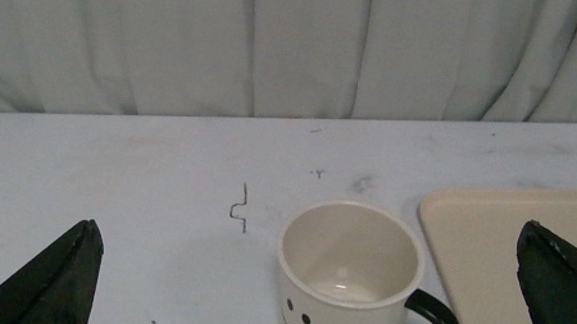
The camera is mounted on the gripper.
### Operator question: is the mug on the right of the gripper?
Yes

### Give the vertical distance between the gripper's pointing direction and the mug in the hand-mounted camera view. Give it in millimetres.
224 millimetres down

### the depth at the mug? Give it in millimetres.
395 millimetres

